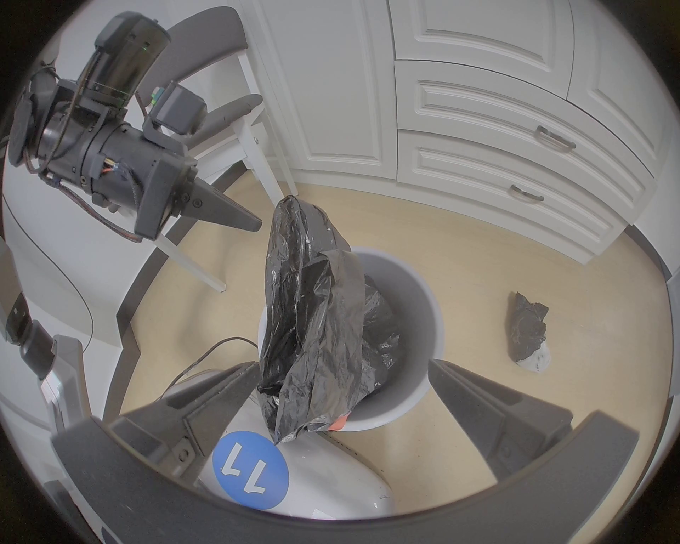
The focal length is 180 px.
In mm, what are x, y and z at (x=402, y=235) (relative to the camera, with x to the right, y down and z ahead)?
(197, -117, 555)

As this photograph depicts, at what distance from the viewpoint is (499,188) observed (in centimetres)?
39.4

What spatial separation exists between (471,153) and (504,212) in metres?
0.23

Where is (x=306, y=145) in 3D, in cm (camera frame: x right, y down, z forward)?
(-12.5, -47.6, 59.7)

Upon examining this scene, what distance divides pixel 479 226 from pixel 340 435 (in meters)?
0.72

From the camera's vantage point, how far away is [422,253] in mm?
510

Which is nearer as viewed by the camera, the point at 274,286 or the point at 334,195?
the point at 274,286

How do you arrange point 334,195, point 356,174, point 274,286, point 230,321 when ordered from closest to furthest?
point 274,286 → point 230,321 → point 356,174 → point 334,195

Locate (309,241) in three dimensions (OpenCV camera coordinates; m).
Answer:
(-0.027, -0.028, 0.161)

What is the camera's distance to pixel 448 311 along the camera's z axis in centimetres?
41.4

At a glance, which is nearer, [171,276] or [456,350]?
[456,350]

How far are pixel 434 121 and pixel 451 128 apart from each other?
46 millimetres

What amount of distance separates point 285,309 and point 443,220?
0.60 metres

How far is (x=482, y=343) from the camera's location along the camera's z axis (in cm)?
35.6

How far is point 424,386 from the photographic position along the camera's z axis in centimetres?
16.1

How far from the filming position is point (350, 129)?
0.48m

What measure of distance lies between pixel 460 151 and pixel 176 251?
31.96 inches

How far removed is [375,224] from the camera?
0.60 m

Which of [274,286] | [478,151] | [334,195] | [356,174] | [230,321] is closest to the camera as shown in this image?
[274,286]

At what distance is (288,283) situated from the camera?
156 mm

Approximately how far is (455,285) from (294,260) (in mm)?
452

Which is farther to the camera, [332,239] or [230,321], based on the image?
[230,321]

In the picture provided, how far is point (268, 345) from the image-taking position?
143 millimetres
